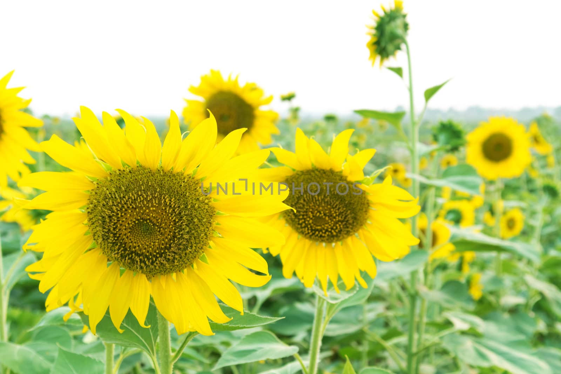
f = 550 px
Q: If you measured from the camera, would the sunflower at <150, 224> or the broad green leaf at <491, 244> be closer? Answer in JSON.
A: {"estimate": "sunflower"}
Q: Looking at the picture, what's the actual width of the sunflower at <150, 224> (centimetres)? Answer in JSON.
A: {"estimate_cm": 23.0}
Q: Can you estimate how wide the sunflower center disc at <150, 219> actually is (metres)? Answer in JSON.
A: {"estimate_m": 0.114}
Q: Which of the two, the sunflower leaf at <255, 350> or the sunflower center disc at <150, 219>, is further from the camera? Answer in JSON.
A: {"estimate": "sunflower leaf"}
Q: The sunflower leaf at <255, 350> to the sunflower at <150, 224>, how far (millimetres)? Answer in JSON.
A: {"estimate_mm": 207}
